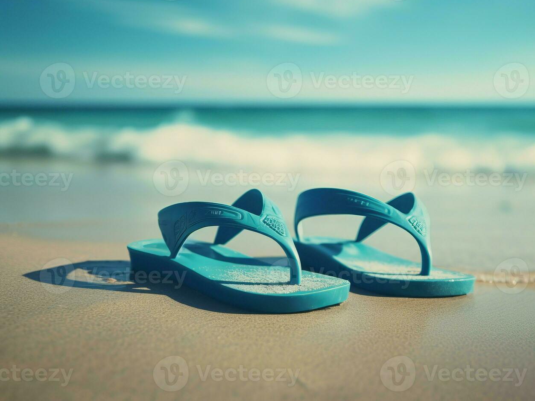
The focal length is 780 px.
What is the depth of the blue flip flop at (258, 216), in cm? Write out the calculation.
Endpoints: (129, 244), (342, 301)
Actual size ≈ 25.2 cm
Apparent size = √((342 - 129)² + (301 - 244)²) = 220 px
Depth = focal length · actual size / apparent size = 780 · 25.2 / 220 = 89.3 cm
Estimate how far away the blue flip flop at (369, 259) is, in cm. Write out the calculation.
Endpoints: (301, 265), (472, 275)
Actual size ≈ 21.1 cm
Apparent size = √((472 - 301)² + (275 - 265)²) = 171 px
Depth = focal length · actual size / apparent size = 780 · 21.1 / 171 = 96.2 cm
